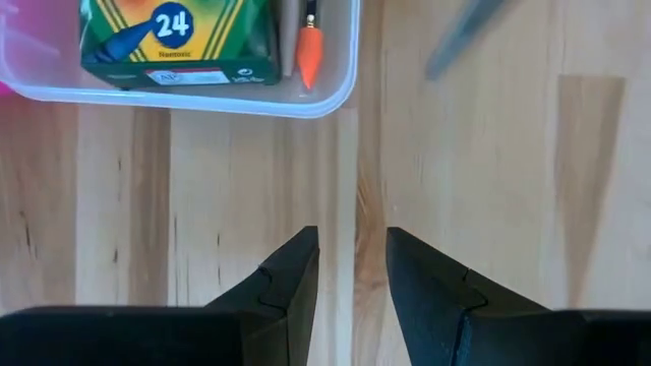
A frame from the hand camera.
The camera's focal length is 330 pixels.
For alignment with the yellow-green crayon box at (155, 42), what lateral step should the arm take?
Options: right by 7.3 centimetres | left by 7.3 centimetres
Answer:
left by 7.3 centimetres
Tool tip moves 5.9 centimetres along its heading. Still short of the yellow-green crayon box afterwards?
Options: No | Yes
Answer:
No
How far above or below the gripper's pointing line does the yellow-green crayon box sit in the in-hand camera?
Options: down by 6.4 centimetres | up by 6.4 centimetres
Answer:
up by 6.4 centimetres
